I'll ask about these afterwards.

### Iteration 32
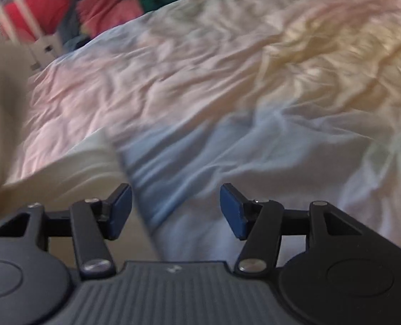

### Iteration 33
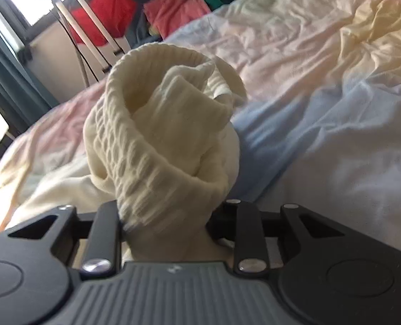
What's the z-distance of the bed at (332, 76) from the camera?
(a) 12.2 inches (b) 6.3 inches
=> (a)
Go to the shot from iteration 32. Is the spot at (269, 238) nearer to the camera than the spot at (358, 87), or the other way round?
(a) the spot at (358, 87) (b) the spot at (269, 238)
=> (b)
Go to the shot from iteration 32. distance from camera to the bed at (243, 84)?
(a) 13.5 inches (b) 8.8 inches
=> (a)
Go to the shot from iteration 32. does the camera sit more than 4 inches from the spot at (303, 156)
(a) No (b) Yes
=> (b)
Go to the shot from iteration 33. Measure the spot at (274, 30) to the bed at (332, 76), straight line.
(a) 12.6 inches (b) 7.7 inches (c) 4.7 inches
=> (b)
